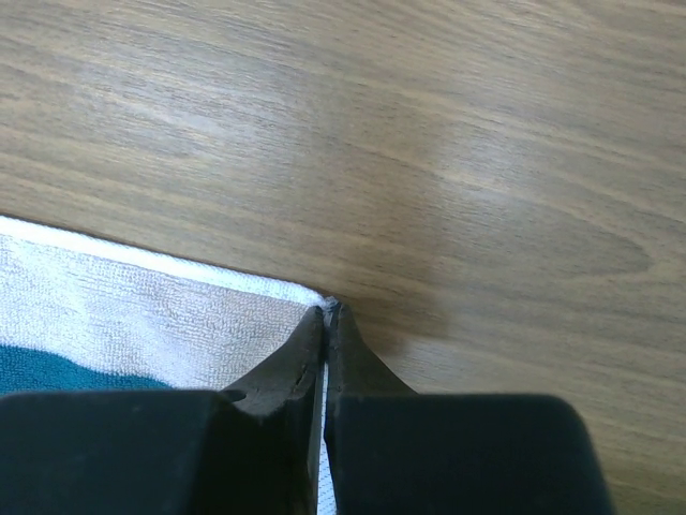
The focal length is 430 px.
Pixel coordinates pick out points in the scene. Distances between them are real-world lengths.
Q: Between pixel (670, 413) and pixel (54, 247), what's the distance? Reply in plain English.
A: roughly 232 millimetres
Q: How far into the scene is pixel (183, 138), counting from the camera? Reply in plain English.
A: It's roughly 140 millimetres from the lens.
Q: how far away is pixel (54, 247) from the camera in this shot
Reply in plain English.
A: Roughly 155 millimetres from the viewpoint.
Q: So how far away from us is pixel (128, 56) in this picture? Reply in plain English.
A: Approximately 134 millimetres.
